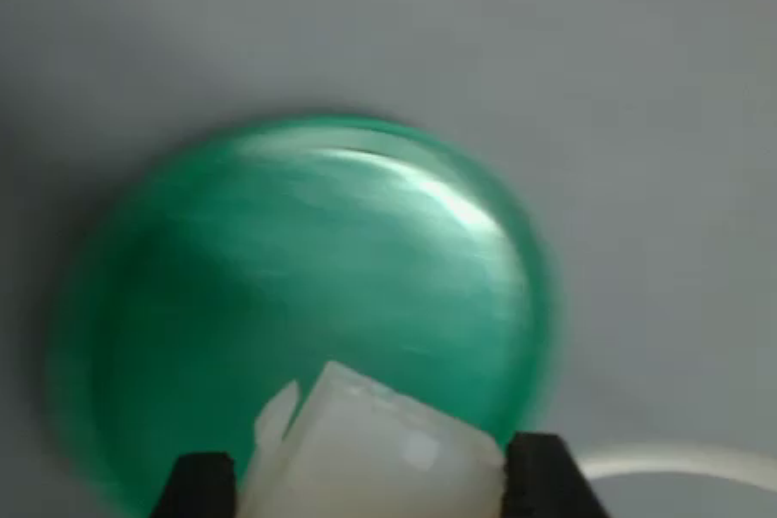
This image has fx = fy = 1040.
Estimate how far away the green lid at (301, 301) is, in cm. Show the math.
True size ≈ 9.2 cm
Endpoints: (49, 356), (541, 249)
Apparent size = √((541 − 49)² + (356 − 249)²) = 504 px
Depth = focal length × true size ÷ apparent size = 1040 × 9.2 ÷ 504 = 19.0 cm
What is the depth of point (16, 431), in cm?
19.1
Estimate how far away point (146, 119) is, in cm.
17.7
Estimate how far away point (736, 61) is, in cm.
19.1
